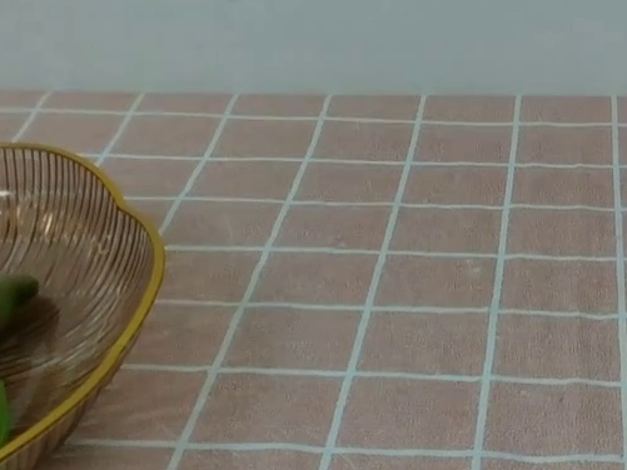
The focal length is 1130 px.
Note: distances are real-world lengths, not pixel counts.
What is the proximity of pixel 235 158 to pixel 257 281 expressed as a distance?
0.344 ft

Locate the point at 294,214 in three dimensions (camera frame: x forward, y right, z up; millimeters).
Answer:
(487, -8, 9)

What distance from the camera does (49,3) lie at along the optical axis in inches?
23.02

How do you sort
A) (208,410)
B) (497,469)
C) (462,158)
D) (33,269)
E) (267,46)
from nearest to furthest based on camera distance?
(497,469) → (208,410) → (33,269) → (462,158) → (267,46)

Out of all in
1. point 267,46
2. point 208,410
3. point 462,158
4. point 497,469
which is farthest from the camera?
point 267,46

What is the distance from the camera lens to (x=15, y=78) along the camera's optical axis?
0.612 m

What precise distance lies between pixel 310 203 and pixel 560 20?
6.16 inches

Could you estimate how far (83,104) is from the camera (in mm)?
594

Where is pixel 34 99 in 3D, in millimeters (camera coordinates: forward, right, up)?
(604, -138, 67)

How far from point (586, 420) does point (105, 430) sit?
156 millimetres

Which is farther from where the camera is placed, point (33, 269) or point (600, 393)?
point (33, 269)

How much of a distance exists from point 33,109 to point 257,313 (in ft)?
0.726

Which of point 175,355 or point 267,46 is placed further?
point 267,46

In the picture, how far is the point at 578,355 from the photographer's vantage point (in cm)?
38.7

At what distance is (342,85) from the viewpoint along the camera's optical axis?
1.912 feet

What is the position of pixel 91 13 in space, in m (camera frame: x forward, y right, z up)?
(0.584, -0.106, 0.107)

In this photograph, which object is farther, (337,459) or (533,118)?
(533,118)

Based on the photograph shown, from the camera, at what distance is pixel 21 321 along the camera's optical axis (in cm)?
40.9

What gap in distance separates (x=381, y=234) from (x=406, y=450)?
0.436 feet

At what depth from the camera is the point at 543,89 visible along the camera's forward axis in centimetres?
56.5

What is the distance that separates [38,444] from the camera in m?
0.326

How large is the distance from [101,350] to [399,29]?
0.256 m

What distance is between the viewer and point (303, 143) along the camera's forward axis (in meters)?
0.542
